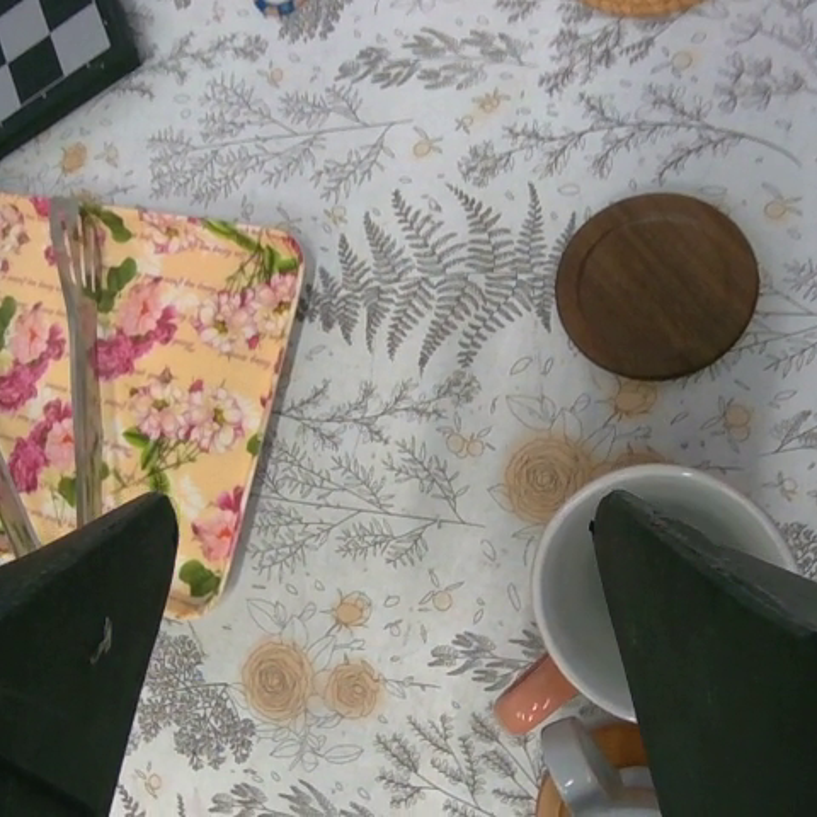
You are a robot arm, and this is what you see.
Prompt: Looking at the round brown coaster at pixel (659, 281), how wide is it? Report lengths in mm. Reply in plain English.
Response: The round brown coaster at pixel (659, 281) measures 89 millimetres across.

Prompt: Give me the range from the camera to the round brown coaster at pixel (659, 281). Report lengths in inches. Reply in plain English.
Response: In camera coordinates, the round brown coaster at pixel (659, 281) has a depth of 13.5 inches.

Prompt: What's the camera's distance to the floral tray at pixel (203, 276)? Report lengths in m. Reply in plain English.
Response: The range from the camera to the floral tray at pixel (203, 276) is 0.422 metres.

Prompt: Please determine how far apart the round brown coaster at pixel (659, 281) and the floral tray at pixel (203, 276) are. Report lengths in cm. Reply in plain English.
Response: In the real scene, the round brown coaster at pixel (659, 281) and the floral tray at pixel (203, 276) are separated by 24.6 centimetres, point to point.

